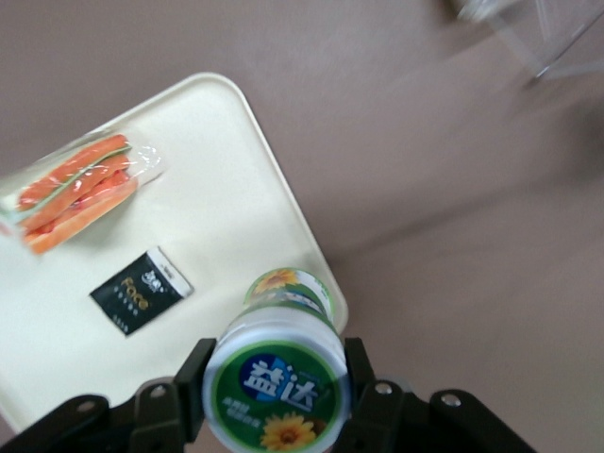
Estimate the true distance between the spot at (230, 282) and the black packet at (142, 290). [centimetres] Number only. Answer: 7.8
How far is the black packet at (142, 290) from me, looking through this camera, in centimetres? Number only. Answer: 32.5
depth check: the spot at (186, 168) vs the green gum at (278, 377), which is farther Answer: spot at (186, 168)
depth from camera for the spot at (563, 162)
[centimetres] Number only. Answer: 31.4
depth check: the spot at (230, 282) beyond the spot at (359, 423)? Answer: yes
The spot at (193, 23) — depth, in centimetres? Number only. Answer: 29.8
Say how far the green gum at (278, 377) is from the spot at (186, 168). [centimetres] Number only. Answer: 24.3
How far away does the spot at (298, 104) sit from the point where this was shot, in centimetres? Number only. Answer: 31.1
